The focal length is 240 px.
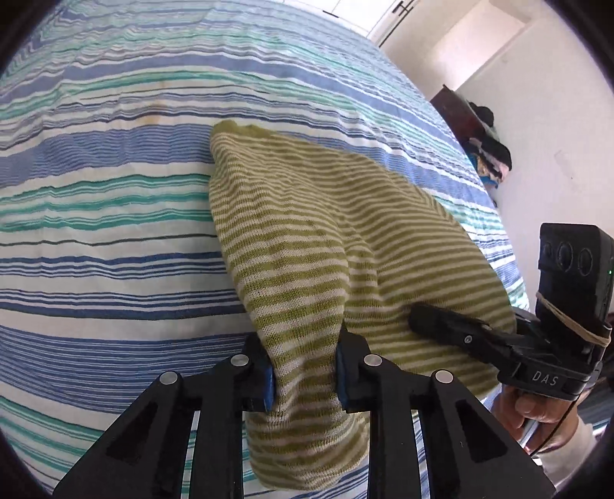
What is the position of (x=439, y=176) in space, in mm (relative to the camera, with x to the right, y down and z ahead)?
(256, -146, 381)

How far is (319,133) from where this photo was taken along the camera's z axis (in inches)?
10.37

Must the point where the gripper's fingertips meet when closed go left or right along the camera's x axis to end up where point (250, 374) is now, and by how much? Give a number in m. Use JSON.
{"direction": "left", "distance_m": 0.019}

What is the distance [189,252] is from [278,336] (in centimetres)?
9.4

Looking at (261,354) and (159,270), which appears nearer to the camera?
(261,354)

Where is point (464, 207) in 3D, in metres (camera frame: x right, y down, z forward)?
(0.311, -0.090, 0.381)

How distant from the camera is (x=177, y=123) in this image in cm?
19.1

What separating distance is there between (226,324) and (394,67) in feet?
3.773

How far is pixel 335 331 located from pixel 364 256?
81 mm

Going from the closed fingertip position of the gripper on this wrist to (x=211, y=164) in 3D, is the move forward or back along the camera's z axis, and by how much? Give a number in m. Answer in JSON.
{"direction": "forward", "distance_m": 0.053}

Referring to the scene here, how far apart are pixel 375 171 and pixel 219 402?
0.232 metres

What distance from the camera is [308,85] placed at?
31.4cm

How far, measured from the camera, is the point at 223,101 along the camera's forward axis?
227mm

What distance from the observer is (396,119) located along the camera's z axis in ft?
1.352

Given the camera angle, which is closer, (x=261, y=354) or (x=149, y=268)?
(x=261, y=354)

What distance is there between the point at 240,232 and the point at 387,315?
113 millimetres

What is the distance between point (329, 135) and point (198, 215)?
0.196m

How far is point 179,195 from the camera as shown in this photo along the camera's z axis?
16.3cm

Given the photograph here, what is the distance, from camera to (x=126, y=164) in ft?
0.504

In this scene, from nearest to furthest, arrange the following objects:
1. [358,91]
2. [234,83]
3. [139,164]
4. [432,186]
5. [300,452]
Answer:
[300,452], [139,164], [234,83], [432,186], [358,91]

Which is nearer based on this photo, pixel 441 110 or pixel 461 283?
pixel 461 283

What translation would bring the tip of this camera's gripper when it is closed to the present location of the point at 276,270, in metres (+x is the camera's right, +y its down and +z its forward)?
(-0.013, -0.027, -0.019)

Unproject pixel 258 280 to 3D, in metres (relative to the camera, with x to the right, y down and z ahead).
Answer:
(-0.021, 0.012, 0.108)

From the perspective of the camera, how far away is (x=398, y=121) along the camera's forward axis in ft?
1.346

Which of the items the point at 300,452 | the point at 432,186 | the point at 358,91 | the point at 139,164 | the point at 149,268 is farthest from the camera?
the point at 358,91

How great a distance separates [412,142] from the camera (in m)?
0.391

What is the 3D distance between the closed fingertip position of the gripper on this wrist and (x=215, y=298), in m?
0.059
